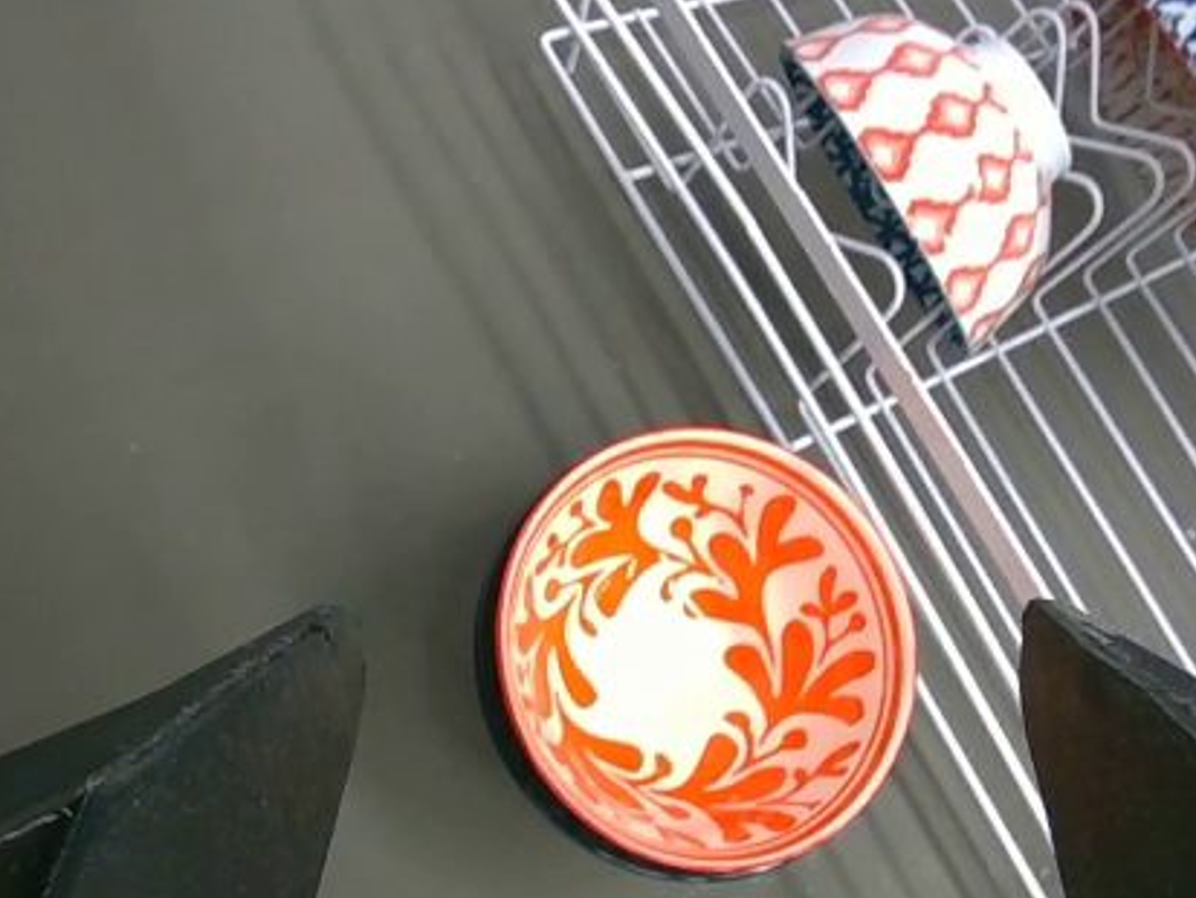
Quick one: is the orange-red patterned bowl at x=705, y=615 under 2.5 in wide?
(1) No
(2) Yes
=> (1) No
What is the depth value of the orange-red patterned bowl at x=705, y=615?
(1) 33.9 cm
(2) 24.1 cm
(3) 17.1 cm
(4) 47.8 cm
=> (1) 33.9 cm
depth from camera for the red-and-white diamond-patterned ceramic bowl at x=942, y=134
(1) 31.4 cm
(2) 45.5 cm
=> (1) 31.4 cm
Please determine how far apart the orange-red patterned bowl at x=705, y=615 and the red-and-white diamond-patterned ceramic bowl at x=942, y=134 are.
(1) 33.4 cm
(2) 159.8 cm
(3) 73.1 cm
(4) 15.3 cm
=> (4) 15.3 cm
